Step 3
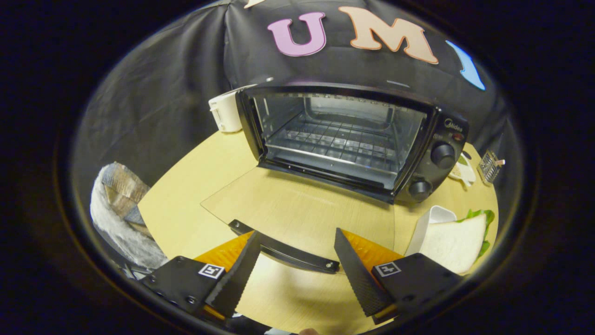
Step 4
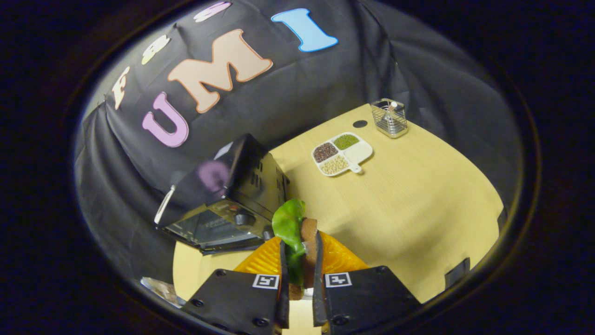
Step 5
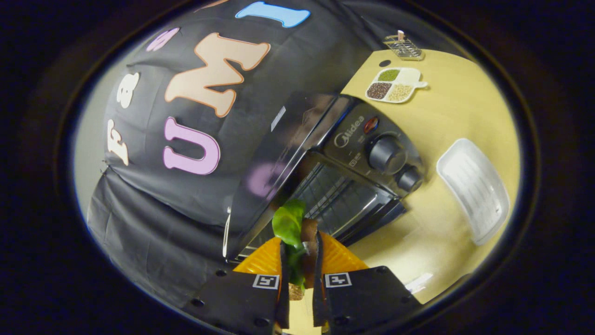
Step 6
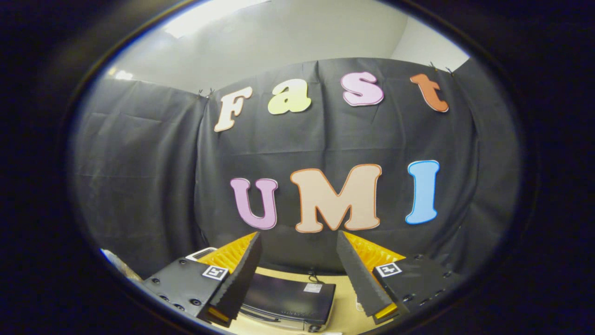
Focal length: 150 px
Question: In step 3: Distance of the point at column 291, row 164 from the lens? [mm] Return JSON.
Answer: {"result_mm": 264}

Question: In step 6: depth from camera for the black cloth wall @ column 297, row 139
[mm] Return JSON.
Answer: {"result_mm": 639}

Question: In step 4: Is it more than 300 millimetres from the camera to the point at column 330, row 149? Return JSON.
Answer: {"result": true}

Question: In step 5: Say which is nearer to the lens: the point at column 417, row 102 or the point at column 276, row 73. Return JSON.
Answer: {"result": "point at column 417, row 102"}

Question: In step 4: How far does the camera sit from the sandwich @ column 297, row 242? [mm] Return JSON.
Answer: {"result_mm": 113}

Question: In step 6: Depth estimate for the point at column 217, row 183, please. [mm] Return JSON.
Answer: {"result_mm": 807}

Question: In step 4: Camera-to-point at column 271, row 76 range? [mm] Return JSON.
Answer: {"result_mm": 444}

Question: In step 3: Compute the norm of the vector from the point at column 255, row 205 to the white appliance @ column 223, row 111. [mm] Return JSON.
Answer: {"result_mm": 374}

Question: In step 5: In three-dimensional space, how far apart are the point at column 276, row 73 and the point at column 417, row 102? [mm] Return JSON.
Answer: {"result_mm": 450}

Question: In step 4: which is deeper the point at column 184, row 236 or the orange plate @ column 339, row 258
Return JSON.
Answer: {"result": "point at column 184, row 236"}

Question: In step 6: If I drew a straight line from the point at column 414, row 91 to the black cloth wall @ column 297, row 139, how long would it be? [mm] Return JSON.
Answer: {"result_mm": 640}

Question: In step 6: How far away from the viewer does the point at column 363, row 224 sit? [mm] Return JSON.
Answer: {"result_mm": 549}

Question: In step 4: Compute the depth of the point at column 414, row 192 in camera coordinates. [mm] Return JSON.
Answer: {"result_mm": 250}

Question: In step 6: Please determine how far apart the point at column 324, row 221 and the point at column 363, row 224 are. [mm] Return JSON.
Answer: {"result_mm": 164}

